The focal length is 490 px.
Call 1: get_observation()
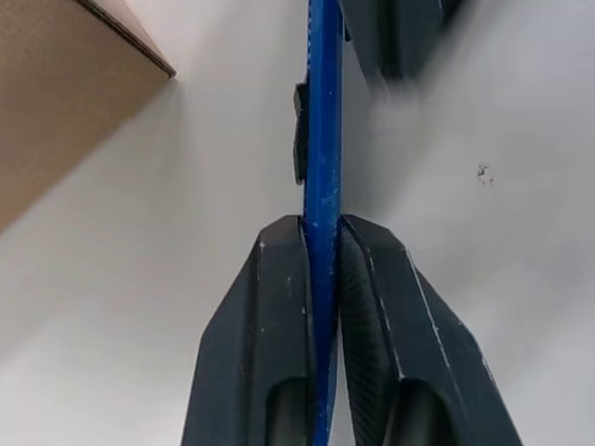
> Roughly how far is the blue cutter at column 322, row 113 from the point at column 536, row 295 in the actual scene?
6.1 cm
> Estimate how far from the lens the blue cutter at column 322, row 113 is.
9.7 cm
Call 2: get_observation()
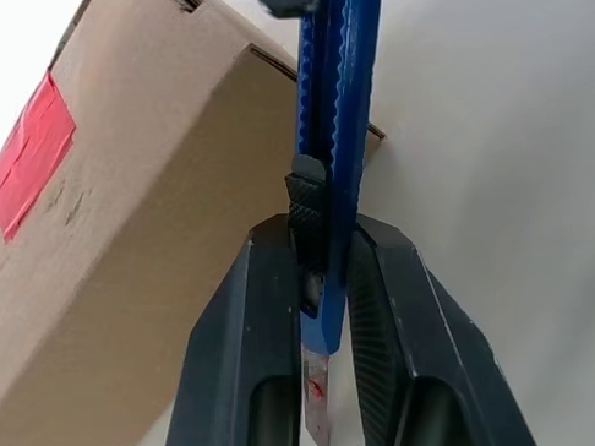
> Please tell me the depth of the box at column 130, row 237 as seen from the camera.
11.7 cm
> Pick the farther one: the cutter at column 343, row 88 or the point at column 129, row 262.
the point at column 129, row 262
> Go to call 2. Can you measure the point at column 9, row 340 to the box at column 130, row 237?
5.5 cm
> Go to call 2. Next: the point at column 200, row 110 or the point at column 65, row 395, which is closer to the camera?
the point at column 200, row 110
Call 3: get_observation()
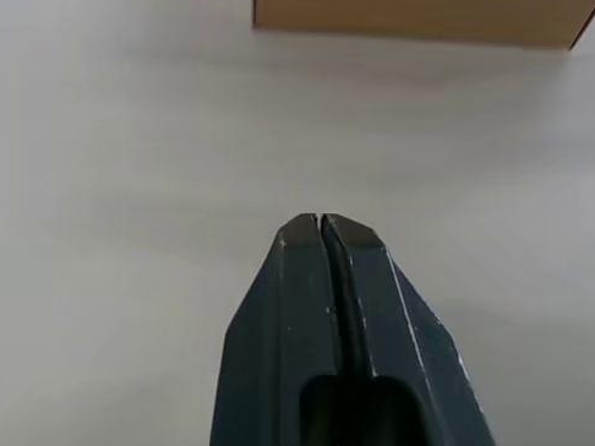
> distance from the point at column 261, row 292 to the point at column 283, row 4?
17.1 cm
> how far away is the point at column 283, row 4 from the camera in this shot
20.5 cm
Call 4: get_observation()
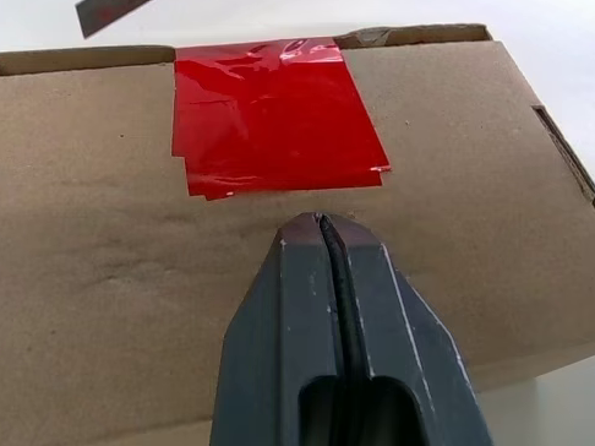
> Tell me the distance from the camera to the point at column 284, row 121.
12.1 cm
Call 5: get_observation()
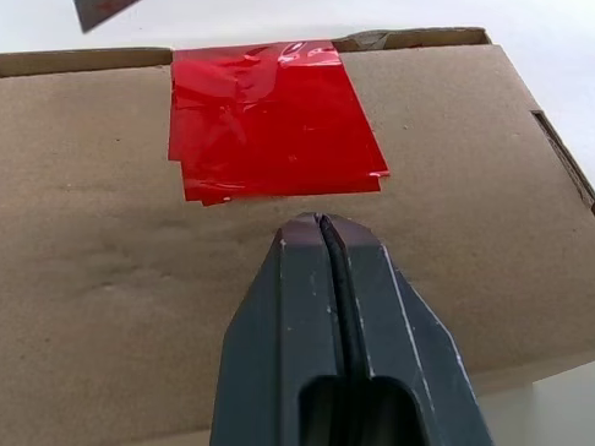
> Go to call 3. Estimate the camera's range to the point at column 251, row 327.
6.5 cm
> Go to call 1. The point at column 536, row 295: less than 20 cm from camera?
yes
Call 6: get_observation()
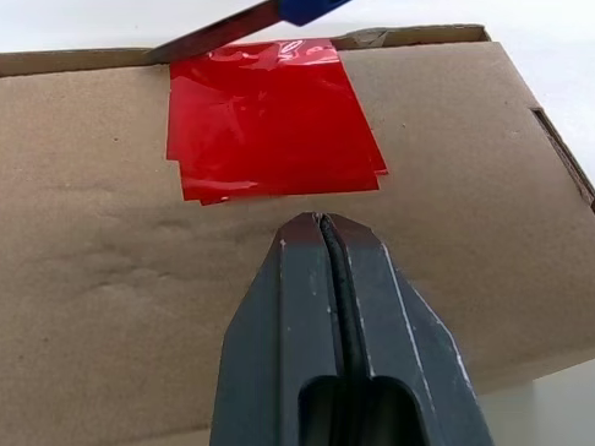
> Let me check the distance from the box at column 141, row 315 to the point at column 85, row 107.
5.9 cm
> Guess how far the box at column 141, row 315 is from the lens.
9.4 cm
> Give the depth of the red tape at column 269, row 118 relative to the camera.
12.5 cm
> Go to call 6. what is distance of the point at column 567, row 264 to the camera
11.0 cm
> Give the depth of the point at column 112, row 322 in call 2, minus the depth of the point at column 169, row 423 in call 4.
5.3 cm
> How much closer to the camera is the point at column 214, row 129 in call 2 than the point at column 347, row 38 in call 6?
3.6 cm
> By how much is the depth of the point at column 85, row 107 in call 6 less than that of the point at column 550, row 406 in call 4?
2.2 cm
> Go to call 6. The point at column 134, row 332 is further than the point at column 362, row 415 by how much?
3.0 cm
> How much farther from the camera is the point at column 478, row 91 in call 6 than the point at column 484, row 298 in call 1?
3.0 cm
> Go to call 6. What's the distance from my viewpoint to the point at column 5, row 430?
8.0 cm
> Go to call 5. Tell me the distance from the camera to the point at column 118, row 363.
8.8 cm
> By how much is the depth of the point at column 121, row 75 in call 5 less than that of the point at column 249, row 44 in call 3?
8.4 cm
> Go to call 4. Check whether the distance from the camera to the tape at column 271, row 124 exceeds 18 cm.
no
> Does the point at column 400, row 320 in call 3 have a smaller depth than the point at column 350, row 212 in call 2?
yes
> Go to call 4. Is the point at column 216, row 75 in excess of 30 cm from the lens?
no
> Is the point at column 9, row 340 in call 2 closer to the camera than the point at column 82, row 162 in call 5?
no
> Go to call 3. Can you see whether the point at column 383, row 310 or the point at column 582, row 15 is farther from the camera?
the point at column 582, row 15
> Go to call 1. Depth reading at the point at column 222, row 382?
6.1 cm
